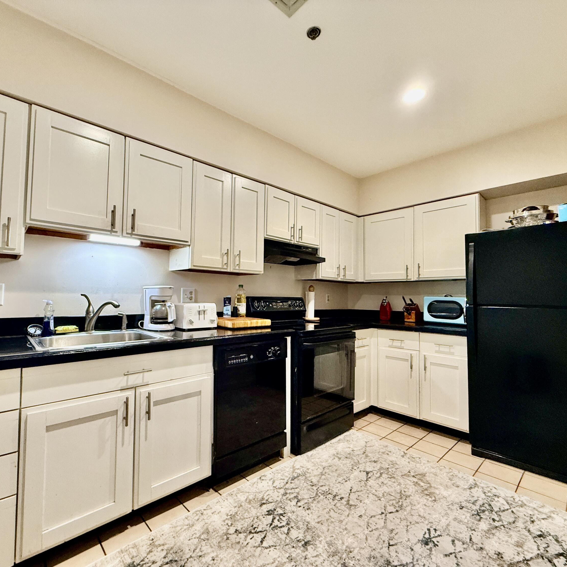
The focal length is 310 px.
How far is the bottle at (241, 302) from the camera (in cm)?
265.1
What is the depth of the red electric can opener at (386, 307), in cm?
343.9
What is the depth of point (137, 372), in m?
1.49
